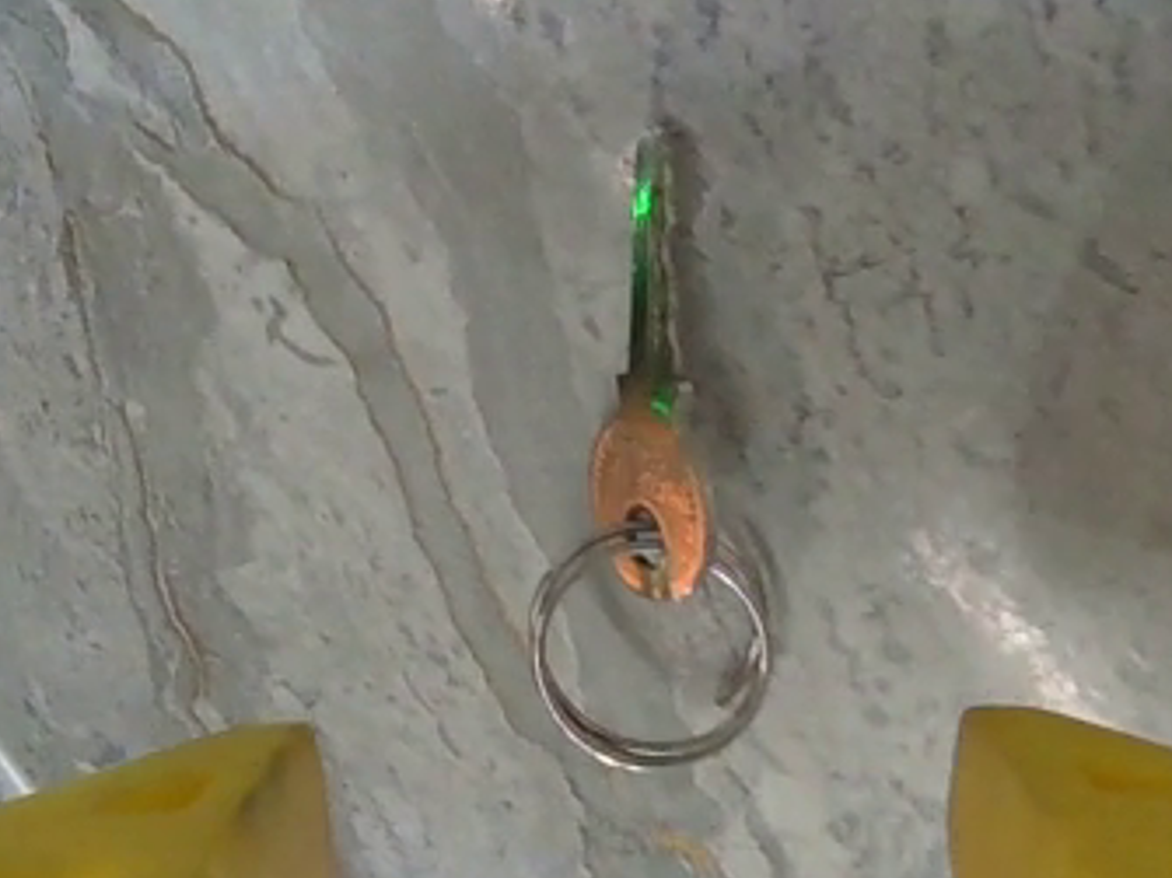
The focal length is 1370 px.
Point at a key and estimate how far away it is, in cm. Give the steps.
Pixel: (641, 463)
Edges: (650, 134), (650, 596)
Apparent span = 596 - 134 = 462 px
Physical span: about 4.1 cm
Depth = focal length * physical span / apparent span = 1370 * 4.1 / 462 = 12.2 cm
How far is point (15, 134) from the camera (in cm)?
13.9
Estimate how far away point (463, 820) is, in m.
0.140
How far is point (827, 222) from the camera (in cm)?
10.9
